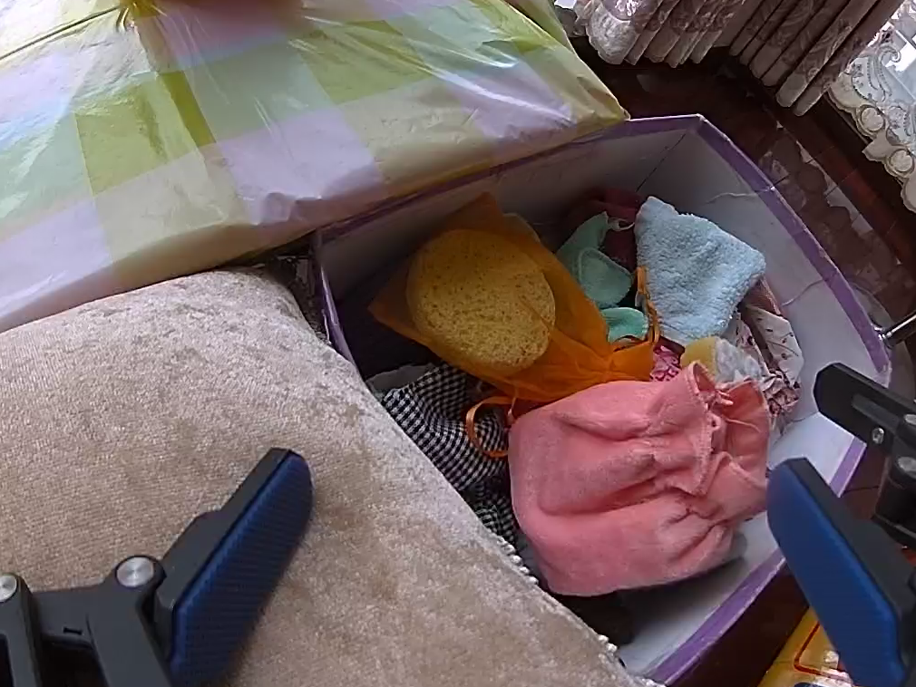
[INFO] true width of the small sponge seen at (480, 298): 7.9 cm
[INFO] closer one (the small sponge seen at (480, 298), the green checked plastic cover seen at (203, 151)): the green checked plastic cover
